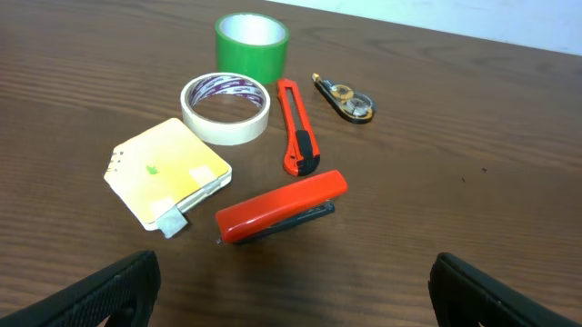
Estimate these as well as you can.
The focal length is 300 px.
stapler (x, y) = (280, 206)
